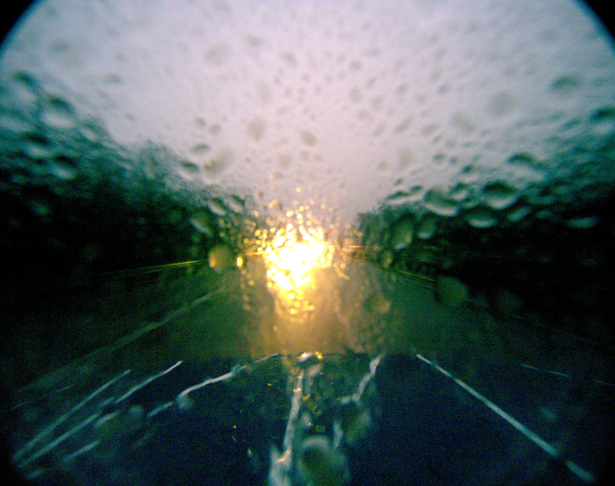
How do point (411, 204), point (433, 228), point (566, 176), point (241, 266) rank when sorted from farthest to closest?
point (411, 204), point (433, 228), point (566, 176), point (241, 266)

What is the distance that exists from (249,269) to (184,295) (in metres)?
7.84

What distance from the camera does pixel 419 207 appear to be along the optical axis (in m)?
77.7

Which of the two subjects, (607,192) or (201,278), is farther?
(607,192)

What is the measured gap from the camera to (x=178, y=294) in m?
7.96

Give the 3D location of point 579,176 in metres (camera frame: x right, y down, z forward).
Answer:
(31.85, -8.04, 25.39)

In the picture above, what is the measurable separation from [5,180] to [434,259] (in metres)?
24.1

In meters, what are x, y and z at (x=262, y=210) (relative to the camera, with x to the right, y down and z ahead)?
(-15.21, -11.55, 70.78)

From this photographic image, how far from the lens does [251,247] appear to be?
45038 mm

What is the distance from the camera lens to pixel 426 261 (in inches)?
429

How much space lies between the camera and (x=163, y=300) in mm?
7185

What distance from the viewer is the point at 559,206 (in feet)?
86.3

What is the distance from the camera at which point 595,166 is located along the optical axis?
23.4 m

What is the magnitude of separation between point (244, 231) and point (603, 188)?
236 ft

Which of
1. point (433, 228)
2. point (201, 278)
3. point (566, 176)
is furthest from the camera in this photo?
point (433, 228)

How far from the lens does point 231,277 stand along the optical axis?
12200mm

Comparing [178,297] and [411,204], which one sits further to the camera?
[411,204]

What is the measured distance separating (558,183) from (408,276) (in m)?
37.2

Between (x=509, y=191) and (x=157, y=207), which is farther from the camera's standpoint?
(x=509, y=191)

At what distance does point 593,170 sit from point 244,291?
1559 inches

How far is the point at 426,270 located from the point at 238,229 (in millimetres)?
69752

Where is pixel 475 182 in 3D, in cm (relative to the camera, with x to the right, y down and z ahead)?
(3569, -1349, 4616)

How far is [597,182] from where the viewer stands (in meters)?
24.4
